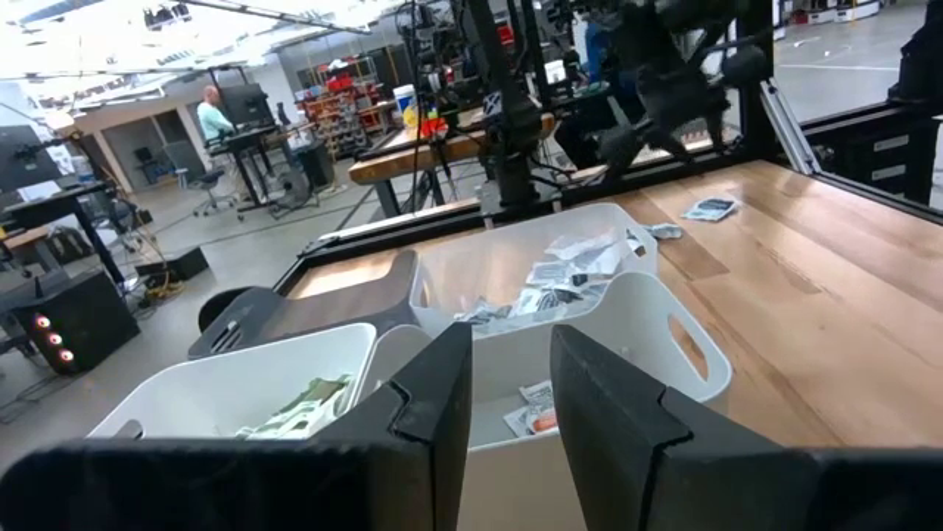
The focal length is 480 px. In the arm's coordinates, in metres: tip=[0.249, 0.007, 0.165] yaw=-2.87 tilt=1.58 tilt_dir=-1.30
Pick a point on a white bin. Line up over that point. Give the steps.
White bin: pixel (649, 332)
Going straight down, the gripper lands: below the picture
Error right in the picture ~ 0.085 m
Error up in the picture ~ 0.218 m
Picture right, in the arm's axes = (cos(yaw), sin(yaw)) = (cos(-2.87), sin(-2.87)) = (-0.963, -0.268)
Picture up, in the arm's axes = (-sin(yaw), cos(yaw)) = (0.268, -0.963)
Move = error right * picture right + error up * picture up = 0.085 * (-0.963, -0.268) + 0.218 * (0.268, -0.963) = (-0.023, -0.233) m
New position = tip + move = (0.249, 0.007) + (-0.023, -0.233) = (0.226, -0.226) m
Distance to move = sqrt((-0.023)**2 + (-0.233)**2) = 0.234 m
Lined up before moving (within 0.02 m)? 0.234 >= 0.02, so no
